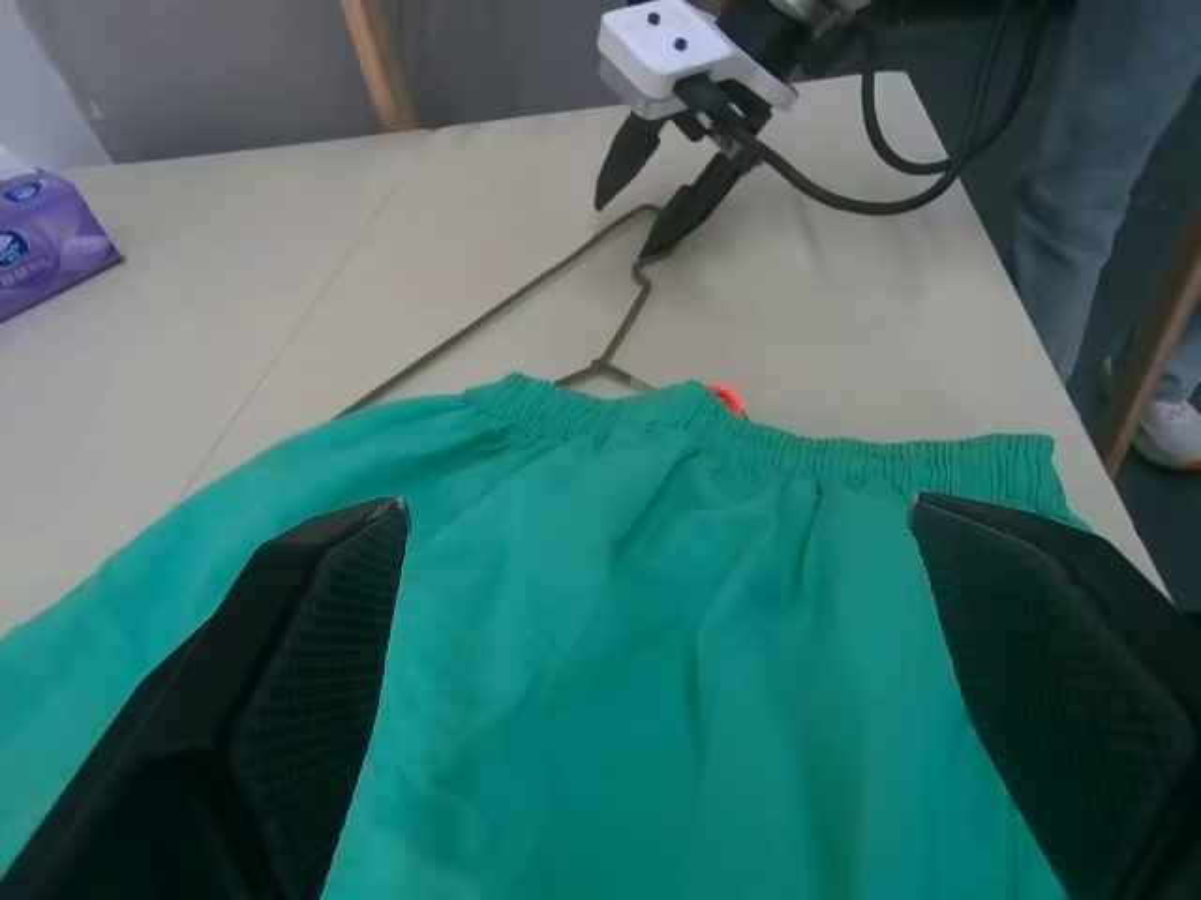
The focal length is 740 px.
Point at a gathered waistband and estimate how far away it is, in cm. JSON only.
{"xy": [1006, 469], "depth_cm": 25.7}
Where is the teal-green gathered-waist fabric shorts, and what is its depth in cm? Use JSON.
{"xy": [668, 683], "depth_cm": 22.0}
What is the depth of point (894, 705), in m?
0.204
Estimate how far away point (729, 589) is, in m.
0.236
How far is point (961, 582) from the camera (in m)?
0.091
